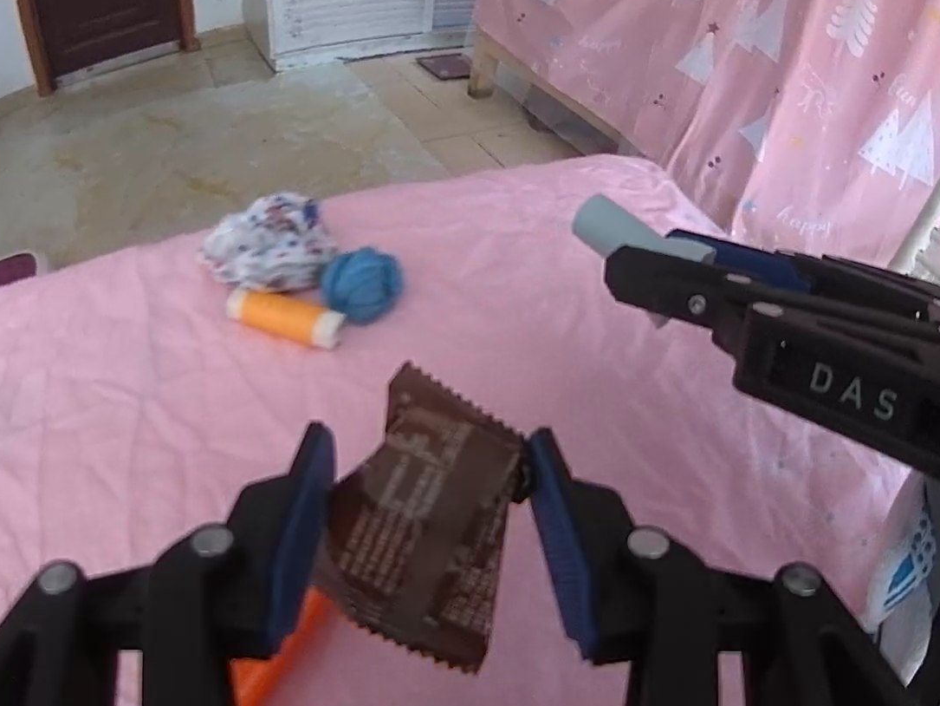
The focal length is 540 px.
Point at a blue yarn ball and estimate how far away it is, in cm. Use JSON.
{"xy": [363, 284], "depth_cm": 23.6}
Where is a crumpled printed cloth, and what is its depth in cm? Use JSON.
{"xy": [269, 240], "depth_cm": 24.2}
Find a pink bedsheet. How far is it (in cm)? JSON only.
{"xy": [75, 426], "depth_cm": 19.5}
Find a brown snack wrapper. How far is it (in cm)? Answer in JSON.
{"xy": [429, 532], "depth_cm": 10.3}
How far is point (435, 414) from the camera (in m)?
0.117
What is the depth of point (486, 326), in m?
0.251
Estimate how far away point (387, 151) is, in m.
1.722
